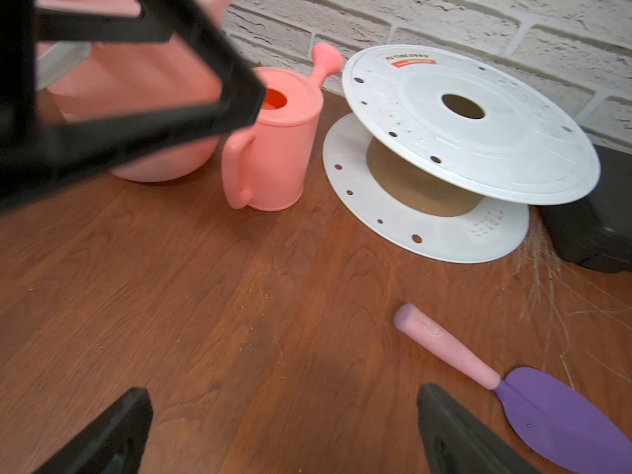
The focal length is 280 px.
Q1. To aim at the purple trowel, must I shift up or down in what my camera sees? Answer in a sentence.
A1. Per the wrist feed, pointing the jaws at the purple trowel needs a move down.

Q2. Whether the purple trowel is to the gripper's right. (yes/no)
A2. Yes.

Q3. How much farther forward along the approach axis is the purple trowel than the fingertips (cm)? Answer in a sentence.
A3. The along-axis distance from the fingertips to the purple trowel works out to 9.4 cm.

